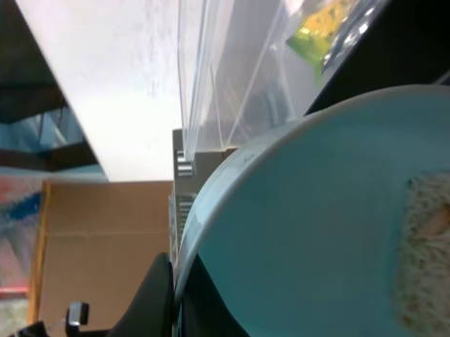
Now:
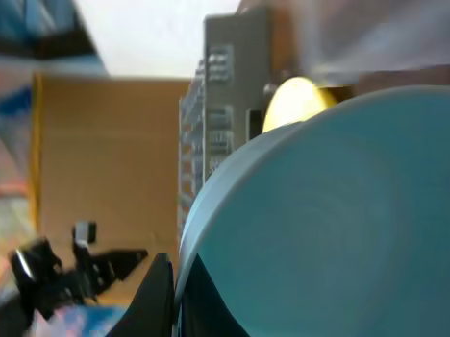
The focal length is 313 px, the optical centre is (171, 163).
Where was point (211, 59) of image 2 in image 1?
[179, 159]
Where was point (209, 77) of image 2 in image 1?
[177, 172]
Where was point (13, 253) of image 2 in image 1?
[11, 335]
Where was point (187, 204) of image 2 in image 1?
hidden
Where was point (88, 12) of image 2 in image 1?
[90, 131]
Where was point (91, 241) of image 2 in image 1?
[83, 323]
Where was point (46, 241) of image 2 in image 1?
[42, 323]
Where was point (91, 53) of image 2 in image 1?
[94, 163]
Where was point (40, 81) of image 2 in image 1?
[49, 187]
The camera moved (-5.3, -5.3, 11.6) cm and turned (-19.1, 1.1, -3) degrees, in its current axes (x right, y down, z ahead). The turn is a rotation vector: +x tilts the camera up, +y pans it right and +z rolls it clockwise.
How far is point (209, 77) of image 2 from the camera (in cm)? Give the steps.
Same point in image 1: (177, 172)
Lens distortion: small
Without the rotation = (177, 172) rotated by (19.1, -1.1, 3) degrees = (173, 65)
Shift in x = 173 − 209 = -36 px
Pixels from centre = 173 − 171 = 2 px
Depth = (focal length × move right − pixels from centre × move ahead) ÷ shift = (313 × (-5.3) − 2 × 11.6) ÷ (-36) = (-1658.9 − 23.2) ÷ (-36) = -1682.1 ÷ (-36) = 46.7 cm
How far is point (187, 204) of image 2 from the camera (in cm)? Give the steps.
Same point in image 1: hidden, so can't triangulate
Estimated depth ≈ 94.5 cm
